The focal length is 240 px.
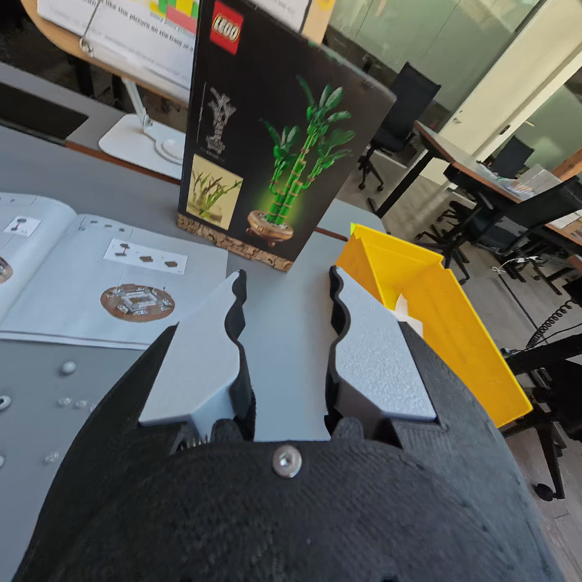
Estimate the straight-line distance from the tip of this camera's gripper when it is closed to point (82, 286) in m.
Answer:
0.257

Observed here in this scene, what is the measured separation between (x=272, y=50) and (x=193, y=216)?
0.712ft

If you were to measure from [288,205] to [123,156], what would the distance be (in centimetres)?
31.0

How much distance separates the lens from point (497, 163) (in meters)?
2.904

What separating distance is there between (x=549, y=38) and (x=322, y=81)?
5.403 metres

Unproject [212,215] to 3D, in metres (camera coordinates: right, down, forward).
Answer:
(-0.114, -0.110, 0.354)

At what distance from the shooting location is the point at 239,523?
0.042m

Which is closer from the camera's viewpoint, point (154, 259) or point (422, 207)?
point (154, 259)

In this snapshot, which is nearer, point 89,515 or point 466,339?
point 89,515

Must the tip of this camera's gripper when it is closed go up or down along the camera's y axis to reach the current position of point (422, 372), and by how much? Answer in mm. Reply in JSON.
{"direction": "down", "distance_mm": 37}

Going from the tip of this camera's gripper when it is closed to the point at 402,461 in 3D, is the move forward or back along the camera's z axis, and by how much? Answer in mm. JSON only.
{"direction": "back", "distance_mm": 103}

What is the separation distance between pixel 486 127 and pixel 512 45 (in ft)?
3.381

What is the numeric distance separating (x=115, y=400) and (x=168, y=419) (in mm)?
17

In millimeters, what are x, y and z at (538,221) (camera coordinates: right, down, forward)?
(1935, -546, 1906)

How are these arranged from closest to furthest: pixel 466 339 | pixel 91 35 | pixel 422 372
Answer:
1. pixel 422 372
2. pixel 91 35
3. pixel 466 339

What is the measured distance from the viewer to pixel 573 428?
1061mm

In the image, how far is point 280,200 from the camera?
0.325 meters

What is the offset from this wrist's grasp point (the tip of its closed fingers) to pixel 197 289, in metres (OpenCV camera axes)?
(-0.125, 0.012, 0.177)

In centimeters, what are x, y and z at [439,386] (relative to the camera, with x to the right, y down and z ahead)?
(4.2, 2.7, 6.9)

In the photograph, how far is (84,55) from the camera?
30.8cm

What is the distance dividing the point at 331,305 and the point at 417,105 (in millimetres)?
3173

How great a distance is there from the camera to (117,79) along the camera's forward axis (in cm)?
151.3

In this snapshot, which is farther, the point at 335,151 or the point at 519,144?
the point at 519,144

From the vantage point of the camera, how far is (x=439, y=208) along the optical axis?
12.330 ft

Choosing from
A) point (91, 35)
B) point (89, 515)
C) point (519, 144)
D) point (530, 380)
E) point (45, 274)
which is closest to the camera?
point (89, 515)

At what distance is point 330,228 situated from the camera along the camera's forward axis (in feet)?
1.862

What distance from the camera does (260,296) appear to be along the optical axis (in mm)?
368
